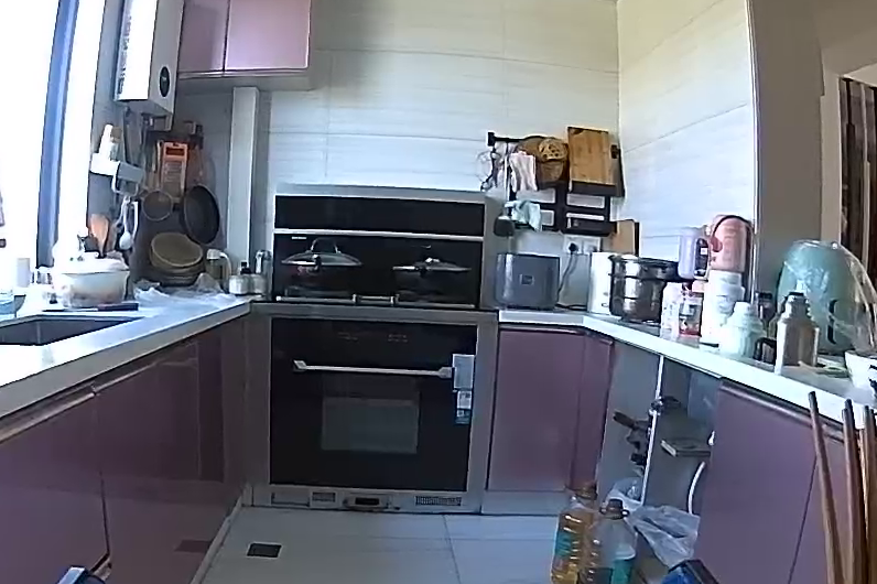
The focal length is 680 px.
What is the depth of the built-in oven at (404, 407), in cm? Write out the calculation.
Physical span ≈ 82.4 cm
Endpoints: (267, 403), (489, 411)
Span in the image = √((489 − 267)² + (411 − 403)²) = 222 px
Depth = focal length × physical span ÷ span in the image = 680 × 82.4 ÷ 222 = 252.4 cm
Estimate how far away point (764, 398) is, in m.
1.213
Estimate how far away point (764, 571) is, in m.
1.159
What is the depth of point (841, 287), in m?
1.507
